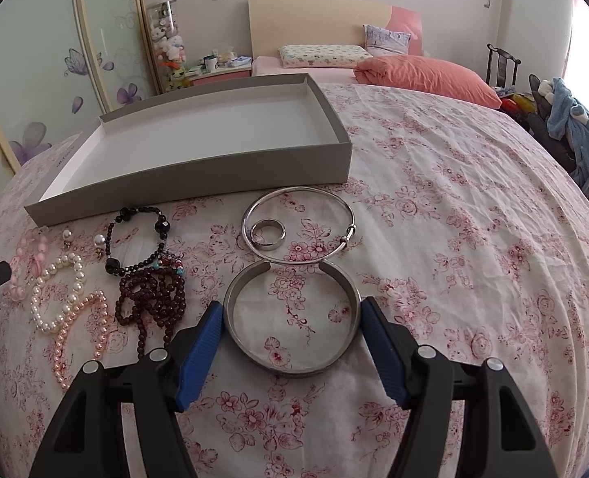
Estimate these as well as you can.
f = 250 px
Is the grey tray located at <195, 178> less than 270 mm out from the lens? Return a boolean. true
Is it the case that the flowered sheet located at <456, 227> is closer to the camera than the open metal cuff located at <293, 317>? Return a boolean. false
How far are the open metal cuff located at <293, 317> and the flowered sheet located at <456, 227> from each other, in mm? They're about 130 mm apart.
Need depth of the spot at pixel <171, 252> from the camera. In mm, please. I'd estimate 148 mm.
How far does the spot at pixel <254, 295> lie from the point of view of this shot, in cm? The camera is 12.9 cm from the spot at pixel <254, 295>.
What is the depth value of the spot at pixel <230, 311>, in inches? Roughly 4.7 in.
